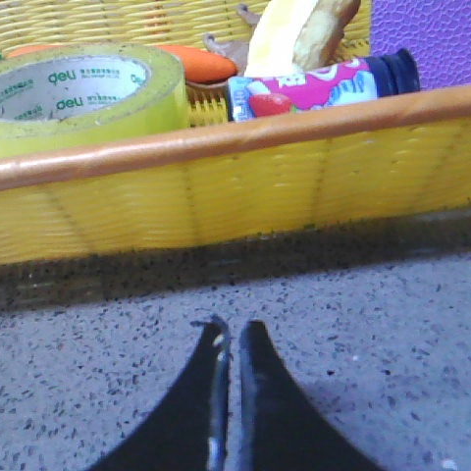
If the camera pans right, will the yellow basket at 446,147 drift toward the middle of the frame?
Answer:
Yes
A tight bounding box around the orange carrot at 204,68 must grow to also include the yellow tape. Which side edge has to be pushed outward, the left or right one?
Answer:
Left
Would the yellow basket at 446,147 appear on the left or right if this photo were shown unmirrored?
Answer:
Right
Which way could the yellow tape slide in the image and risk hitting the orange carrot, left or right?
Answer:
Right
